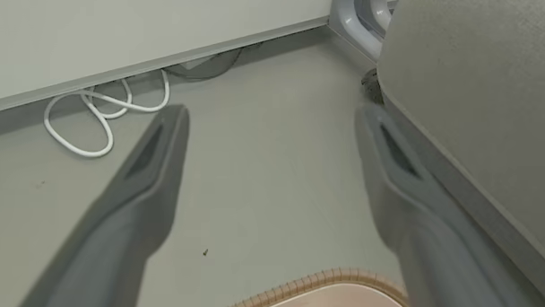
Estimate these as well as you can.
Could you tell me how far apart the surface at x=217, y=304 and the surface at x=166, y=147 really are?
1. 46.3 centimetres
2. 27.5 centimetres
1.
Range to the surface at x=252, y=40?
1. 74.5 centimetres
2. 120.5 centimetres
1.
How much further from the lens than the surface at x=252, y=235 is the surface at x=233, y=67?
1. 120.4 centimetres
2. 21.4 centimetres
3. 67.7 centimetres
4. 38.0 centimetres
2.
Between the surface at x=252, y=235 and the surface at x=252, y=40, what's the distance?
1. 19.6 centimetres
2. 34.1 centimetres
2.
Tell me whether the surface at x=217, y=304 is closer to the camera than the surface at x=284, y=96.
1. Yes
2. No
1.
whether the surface at x=166, y=147 is farther from the viewer than the surface at x=249, y=59
1. Yes
2. No
2.
